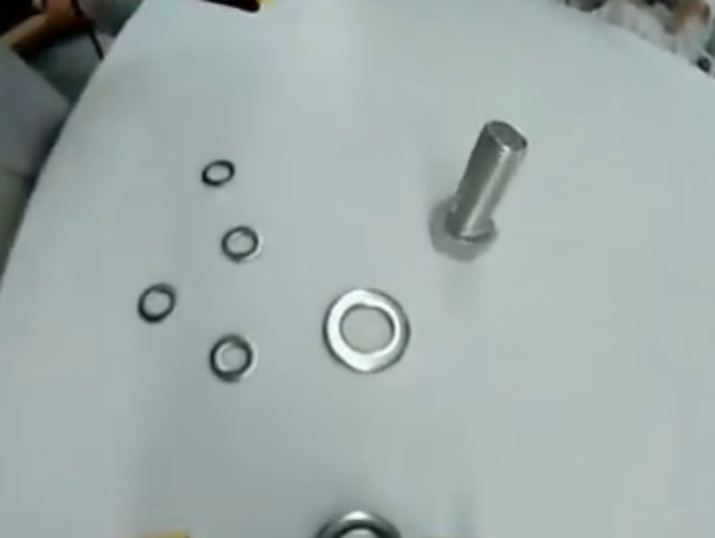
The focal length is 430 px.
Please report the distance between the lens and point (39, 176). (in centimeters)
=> I'd estimate 20.8 centimeters.
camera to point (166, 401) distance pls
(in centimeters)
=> Looks like 14.9 centimeters.
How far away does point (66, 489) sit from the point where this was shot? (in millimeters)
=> Its depth is about 124 millimeters.
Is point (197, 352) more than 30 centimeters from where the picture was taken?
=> Nope.
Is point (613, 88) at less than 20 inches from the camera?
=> Yep.
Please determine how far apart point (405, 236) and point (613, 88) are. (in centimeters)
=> My estimate is 31.2 centimeters.
